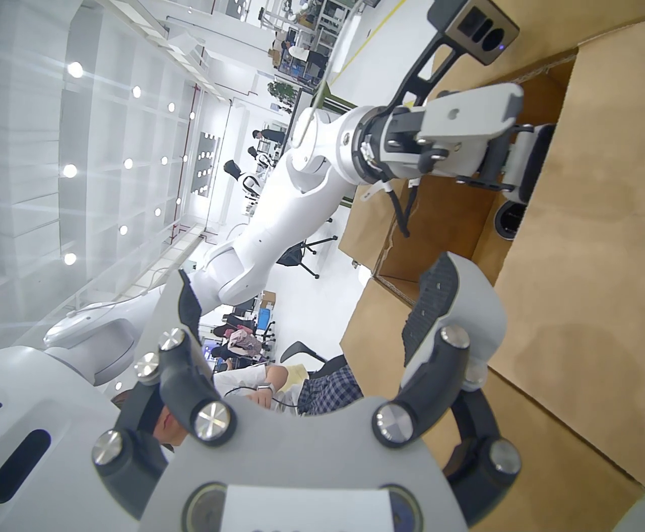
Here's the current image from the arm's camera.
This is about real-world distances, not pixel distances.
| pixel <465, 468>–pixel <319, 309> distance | 2.68 meters |
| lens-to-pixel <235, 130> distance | 5.69 meters |
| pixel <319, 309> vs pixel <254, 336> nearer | pixel <319, 309> |
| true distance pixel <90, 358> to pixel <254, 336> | 3.73 meters |
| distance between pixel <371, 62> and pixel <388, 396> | 3.60 meters |
